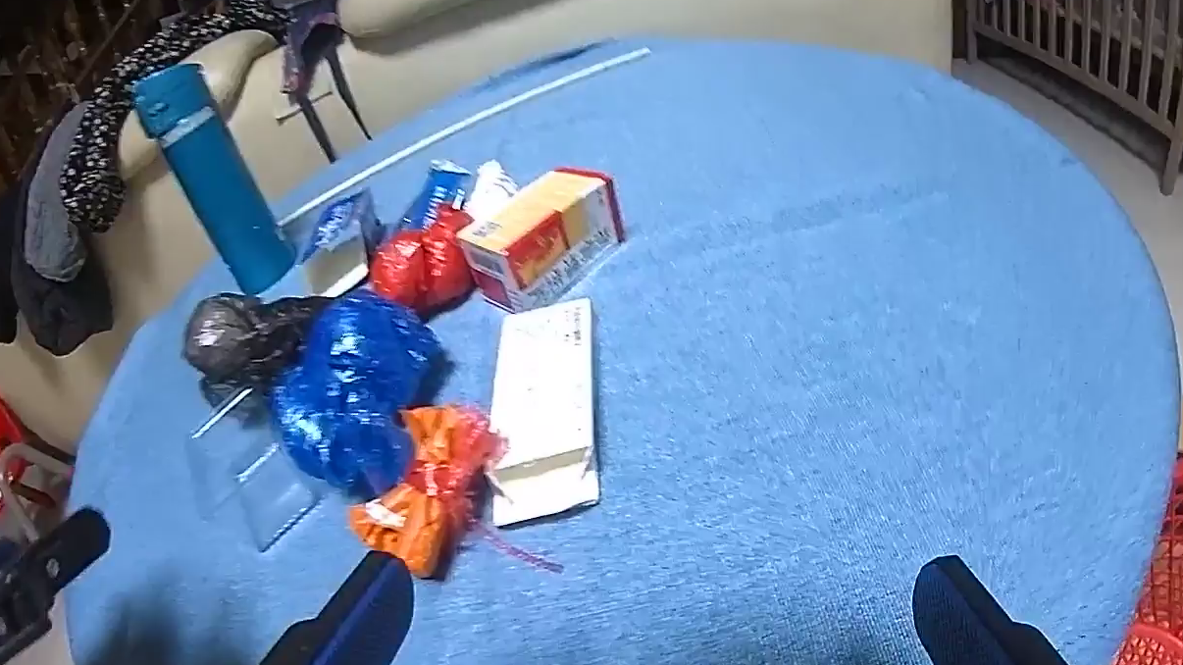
Q1. Give the true size of the cardboard box @ (526, 256) along its longest axis. Answer in centimeters. Format: JSON
A1. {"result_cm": 9.4}

Q2. distance camera the cardboard box @ (526, 256)
Answer in centimeters. Format: JSON
A2. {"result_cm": 30.4}

